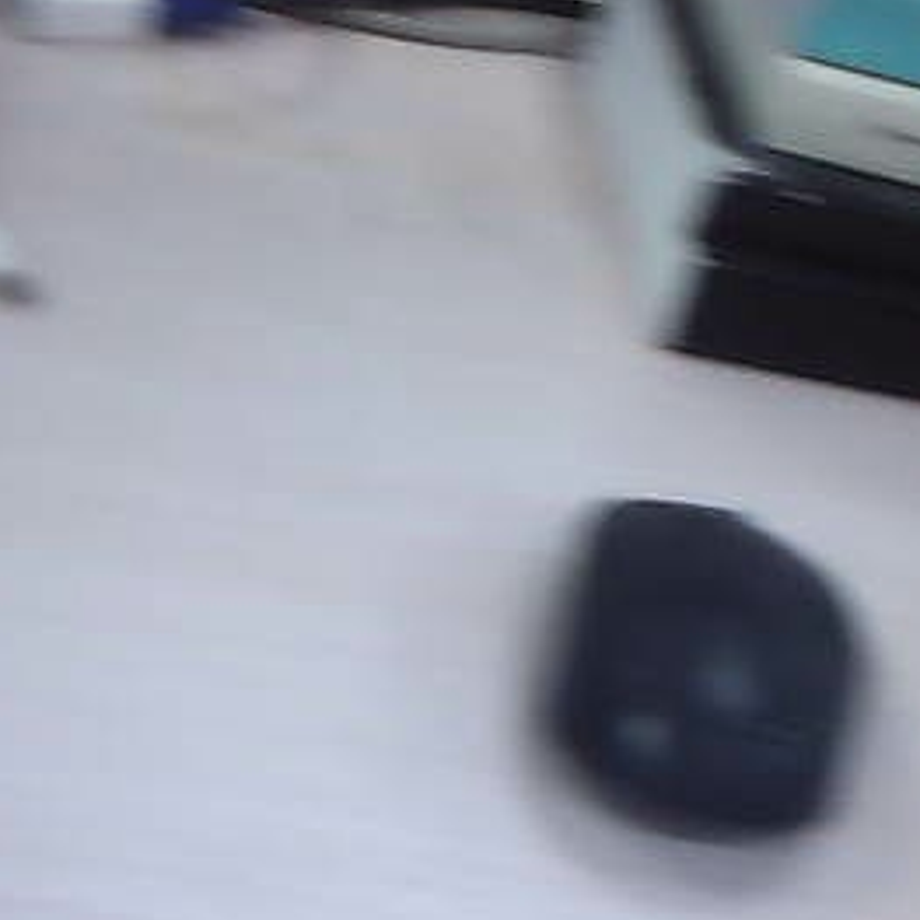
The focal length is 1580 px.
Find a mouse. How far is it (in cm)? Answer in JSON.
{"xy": [708, 645], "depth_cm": 29.1}
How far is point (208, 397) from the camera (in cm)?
37.0
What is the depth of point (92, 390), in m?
0.360
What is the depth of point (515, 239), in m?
0.473
